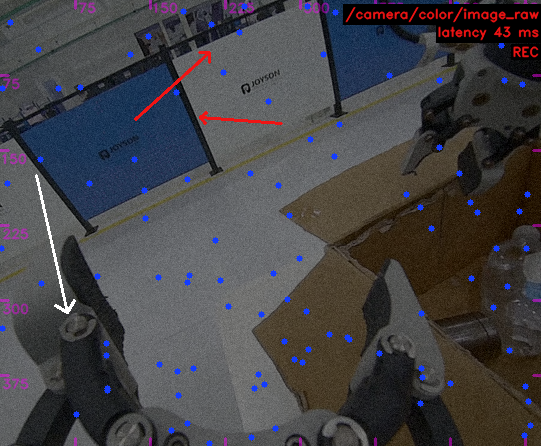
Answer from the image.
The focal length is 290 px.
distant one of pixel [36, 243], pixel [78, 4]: Pixel [78, 4]
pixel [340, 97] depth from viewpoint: 305 cm
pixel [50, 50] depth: 704 cm
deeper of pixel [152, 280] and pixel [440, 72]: Pixel [440, 72]
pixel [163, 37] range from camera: 800 cm
